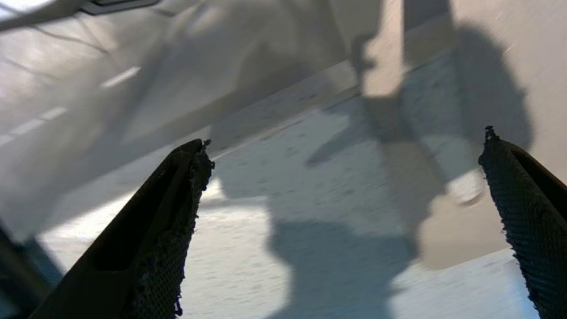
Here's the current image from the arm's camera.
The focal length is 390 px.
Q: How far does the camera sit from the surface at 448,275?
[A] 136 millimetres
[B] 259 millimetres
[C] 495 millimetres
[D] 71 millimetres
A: B
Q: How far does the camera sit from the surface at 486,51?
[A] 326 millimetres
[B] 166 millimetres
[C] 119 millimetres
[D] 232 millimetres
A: B
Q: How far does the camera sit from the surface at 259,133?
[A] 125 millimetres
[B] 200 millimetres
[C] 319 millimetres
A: B
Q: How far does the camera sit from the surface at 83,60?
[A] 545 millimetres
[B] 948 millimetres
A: B
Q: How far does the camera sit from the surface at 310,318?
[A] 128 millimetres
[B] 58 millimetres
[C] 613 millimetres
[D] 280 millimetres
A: D
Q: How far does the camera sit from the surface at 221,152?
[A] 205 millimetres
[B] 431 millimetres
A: A
